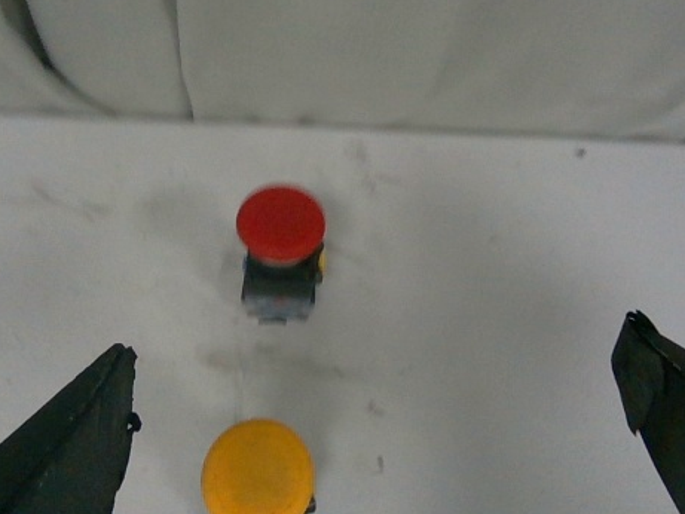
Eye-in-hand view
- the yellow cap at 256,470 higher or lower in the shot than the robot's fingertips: lower
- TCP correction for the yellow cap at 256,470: left 25 millimetres; down 104 millimetres
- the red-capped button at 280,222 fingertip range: 153 millimetres
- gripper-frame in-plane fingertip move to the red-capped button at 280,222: left 19 millimetres; down 59 millimetres
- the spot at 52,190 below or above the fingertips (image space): above
